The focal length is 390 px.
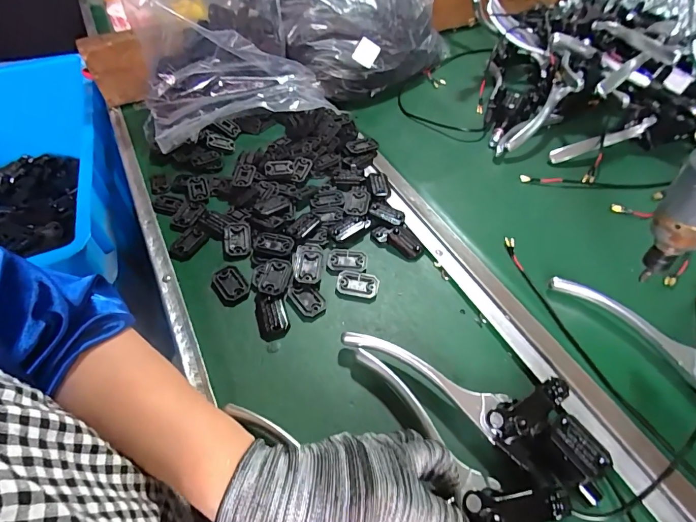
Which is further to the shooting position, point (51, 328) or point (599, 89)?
point (599, 89)

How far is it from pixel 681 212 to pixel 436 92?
45.9 centimetres

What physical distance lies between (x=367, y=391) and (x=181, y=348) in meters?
0.17

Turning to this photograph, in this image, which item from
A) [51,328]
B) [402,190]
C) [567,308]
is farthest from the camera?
[402,190]

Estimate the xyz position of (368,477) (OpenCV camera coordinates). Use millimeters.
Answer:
(11, 124, 224)

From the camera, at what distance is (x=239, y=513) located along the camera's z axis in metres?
0.21

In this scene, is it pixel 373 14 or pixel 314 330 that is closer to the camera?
pixel 314 330

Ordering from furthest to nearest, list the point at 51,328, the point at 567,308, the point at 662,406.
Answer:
the point at 567,308 → the point at 662,406 → the point at 51,328

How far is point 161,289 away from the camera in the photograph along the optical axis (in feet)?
1.27

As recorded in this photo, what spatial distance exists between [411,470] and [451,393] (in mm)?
92

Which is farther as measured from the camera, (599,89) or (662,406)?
(599,89)

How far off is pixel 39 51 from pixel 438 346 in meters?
1.07

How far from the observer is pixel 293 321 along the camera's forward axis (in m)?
0.37

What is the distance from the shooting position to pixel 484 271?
1.343 feet

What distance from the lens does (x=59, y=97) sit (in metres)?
0.77

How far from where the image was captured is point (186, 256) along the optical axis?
1.358ft

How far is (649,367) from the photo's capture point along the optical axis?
343mm

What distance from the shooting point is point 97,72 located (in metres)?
0.55

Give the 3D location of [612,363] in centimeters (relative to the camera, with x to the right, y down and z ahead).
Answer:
(24.1, 9.3, 35.6)

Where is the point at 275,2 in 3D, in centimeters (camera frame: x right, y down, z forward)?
(-10.4, -37.0, 56.0)

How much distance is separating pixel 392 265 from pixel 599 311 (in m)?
0.20

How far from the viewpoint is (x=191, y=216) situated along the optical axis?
45.0 centimetres

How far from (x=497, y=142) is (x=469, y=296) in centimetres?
25.3
